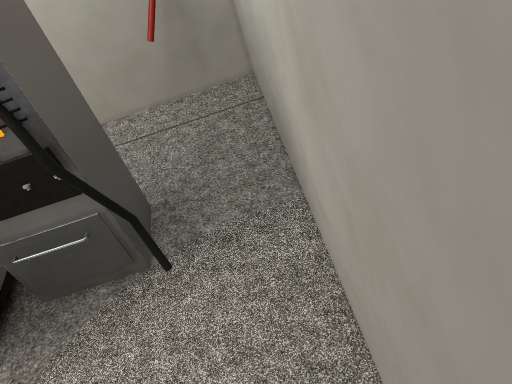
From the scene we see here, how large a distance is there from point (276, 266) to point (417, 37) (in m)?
1.993

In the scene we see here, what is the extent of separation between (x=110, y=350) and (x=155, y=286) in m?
0.415

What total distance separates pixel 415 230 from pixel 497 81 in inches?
14.50

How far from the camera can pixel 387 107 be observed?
0.609 metres

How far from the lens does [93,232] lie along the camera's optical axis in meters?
2.279

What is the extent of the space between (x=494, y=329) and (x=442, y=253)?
0.389 feet

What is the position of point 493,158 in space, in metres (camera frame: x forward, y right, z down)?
(0.375, 0.213, -0.030)

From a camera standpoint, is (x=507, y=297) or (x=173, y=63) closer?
(x=507, y=297)

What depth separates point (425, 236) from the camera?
24.67 inches

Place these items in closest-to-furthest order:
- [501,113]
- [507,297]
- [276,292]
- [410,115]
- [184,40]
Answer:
[501,113]
[507,297]
[410,115]
[276,292]
[184,40]

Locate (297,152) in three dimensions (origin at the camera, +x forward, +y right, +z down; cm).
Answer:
(224.0, 22.2, -21.1)

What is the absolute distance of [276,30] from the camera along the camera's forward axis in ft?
4.961

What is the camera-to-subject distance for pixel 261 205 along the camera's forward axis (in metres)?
2.729

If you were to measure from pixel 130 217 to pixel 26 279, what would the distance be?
74.3cm

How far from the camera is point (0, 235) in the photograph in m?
2.204

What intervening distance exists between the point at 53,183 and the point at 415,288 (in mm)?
1799

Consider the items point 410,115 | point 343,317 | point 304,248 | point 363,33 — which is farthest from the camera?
point 304,248

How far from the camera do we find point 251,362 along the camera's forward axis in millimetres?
1988

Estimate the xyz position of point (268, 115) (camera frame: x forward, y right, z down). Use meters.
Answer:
(3.465, 0.103, -0.632)

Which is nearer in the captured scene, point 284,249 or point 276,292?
point 276,292

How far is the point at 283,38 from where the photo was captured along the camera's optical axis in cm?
140.5

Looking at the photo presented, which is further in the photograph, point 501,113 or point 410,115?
point 410,115

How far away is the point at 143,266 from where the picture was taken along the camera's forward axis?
255.7 centimetres
